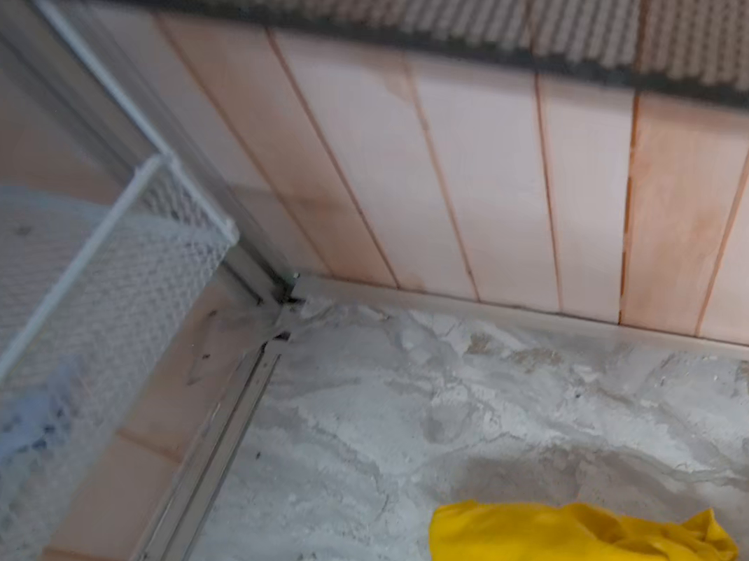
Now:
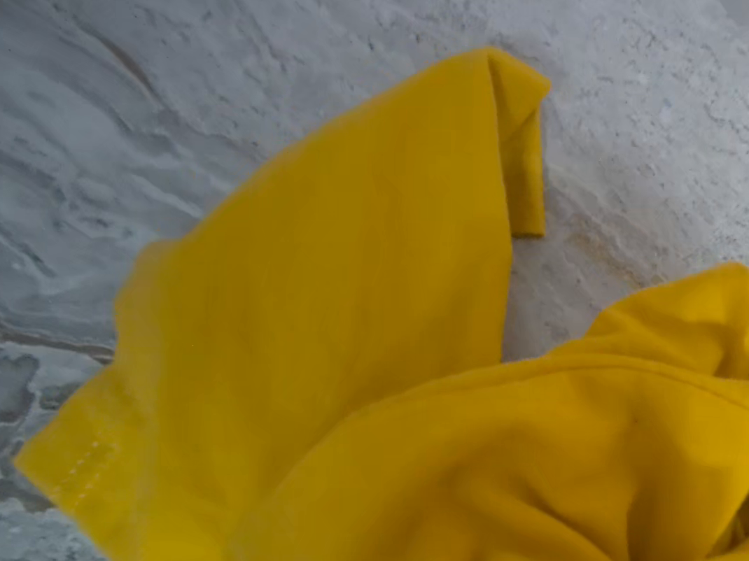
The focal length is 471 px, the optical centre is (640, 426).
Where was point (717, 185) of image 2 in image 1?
out of view
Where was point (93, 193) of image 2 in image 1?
out of view
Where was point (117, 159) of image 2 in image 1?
out of view
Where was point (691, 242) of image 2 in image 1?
out of view
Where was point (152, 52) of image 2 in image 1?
out of view
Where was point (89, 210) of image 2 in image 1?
out of view
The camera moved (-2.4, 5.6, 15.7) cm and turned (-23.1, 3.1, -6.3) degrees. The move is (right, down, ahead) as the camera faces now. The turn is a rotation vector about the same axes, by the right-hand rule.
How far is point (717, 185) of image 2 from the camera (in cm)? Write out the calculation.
Match in image 1: out of view, so can't triangulate
Estimated depth ≈ 15.9 cm
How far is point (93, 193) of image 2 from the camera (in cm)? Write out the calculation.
Match in image 1: out of view, so can't triangulate
Estimated depth ≈ 13.2 cm
